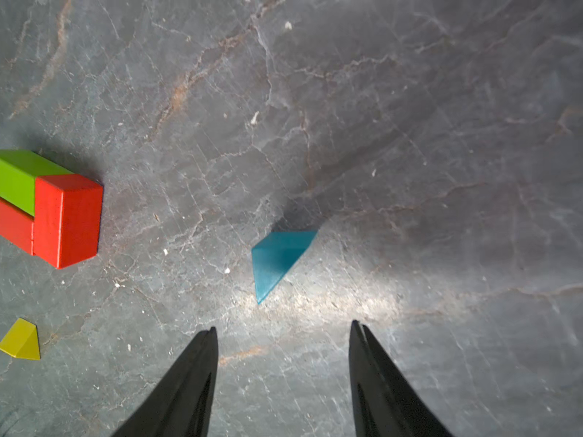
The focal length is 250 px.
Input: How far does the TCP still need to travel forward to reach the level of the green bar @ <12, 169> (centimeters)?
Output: 11.2
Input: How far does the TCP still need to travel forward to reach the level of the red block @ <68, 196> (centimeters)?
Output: 9.6
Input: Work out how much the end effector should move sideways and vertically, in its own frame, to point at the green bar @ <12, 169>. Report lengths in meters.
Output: 0.197 left, 0.033 up
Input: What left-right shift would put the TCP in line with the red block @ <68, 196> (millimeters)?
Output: 149 left
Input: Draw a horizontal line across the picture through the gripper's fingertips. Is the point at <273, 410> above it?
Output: no
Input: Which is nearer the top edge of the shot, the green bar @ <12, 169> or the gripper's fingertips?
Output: the green bar @ <12, 169>
